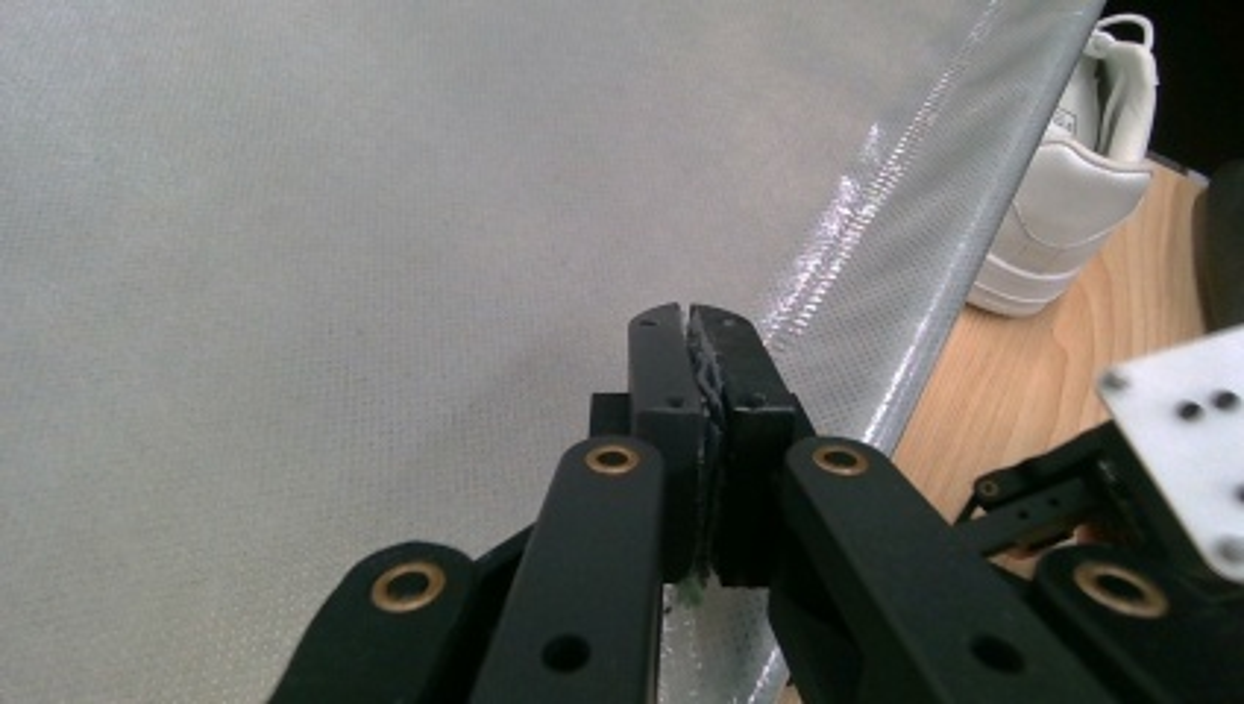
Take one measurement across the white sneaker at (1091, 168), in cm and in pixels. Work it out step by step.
True size ~ 15.5 cm
Endpoints: (1022, 314), (1152, 41)
Size in the image = sqrt((1152 - 1022)**2 + (314 - 41)**2) = 302 px
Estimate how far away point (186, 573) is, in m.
0.115
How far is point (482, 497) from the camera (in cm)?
11.2
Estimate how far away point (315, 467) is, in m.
0.126
